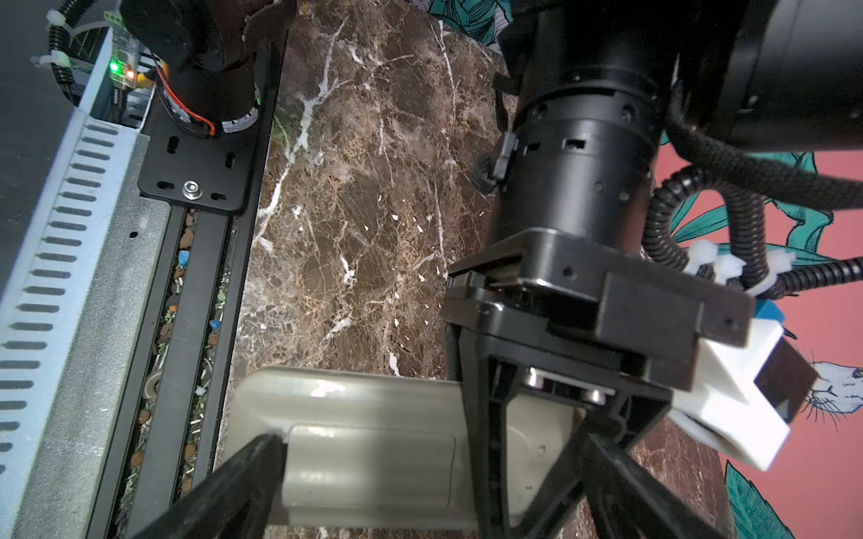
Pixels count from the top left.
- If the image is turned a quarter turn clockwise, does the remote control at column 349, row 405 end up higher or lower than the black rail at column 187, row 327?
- Lower
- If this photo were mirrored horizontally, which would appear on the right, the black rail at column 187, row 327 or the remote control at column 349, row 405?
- The black rail
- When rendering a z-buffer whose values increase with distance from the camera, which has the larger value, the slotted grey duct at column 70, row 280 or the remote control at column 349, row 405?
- The slotted grey duct
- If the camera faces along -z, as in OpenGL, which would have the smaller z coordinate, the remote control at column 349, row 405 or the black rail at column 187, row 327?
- The black rail
